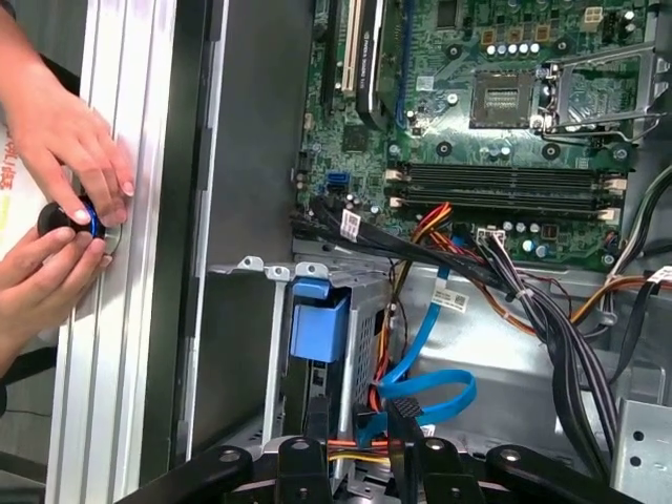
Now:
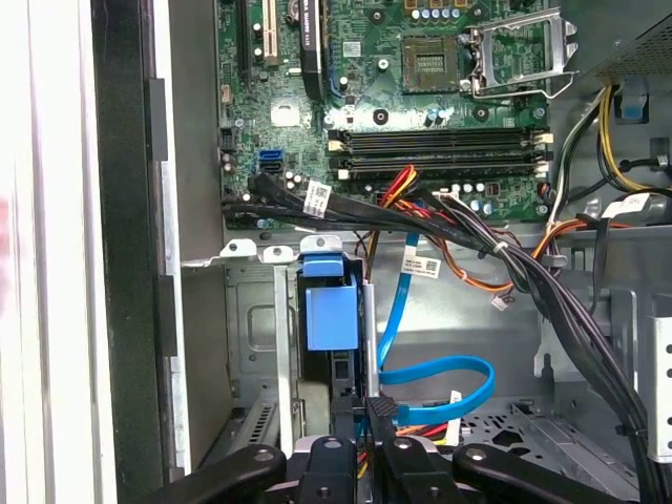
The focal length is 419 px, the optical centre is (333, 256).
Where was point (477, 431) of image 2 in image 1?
hidden
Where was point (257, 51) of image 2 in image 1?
[337, 85]
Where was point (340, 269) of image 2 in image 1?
[323, 293]
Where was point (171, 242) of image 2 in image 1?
[201, 251]
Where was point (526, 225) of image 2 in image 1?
[589, 273]
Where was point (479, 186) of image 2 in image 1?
[533, 227]
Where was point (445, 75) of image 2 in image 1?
[516, 110]
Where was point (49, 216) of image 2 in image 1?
hidden
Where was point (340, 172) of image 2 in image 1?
[392, 200]
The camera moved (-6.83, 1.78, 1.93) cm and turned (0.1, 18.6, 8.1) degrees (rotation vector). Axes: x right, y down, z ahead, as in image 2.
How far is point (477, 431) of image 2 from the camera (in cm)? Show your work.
Match in image 1: hidden, so can't triangulate
Depth ≈ 29.6 cm
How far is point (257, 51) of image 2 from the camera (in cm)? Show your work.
Match in image 1: (337, 85)
Lens distortion: small
Without the rotation = (337, 85) rotated by (-0.1, -18.6, -8.1) degrees = (171, 87)
Disparity in x = 171 − 257 = -86 px
Pixels from centre = 171 − 333 = -162 px
Depth = (focal length × move right − pixels from centre × move ahead) / disparity = (419 × (-6.83) − (-162) × 1.93) / (-86) = (-2861.77 − (-312.66)) / (-86) = -2549.11 / (-86) = 29.6 cm
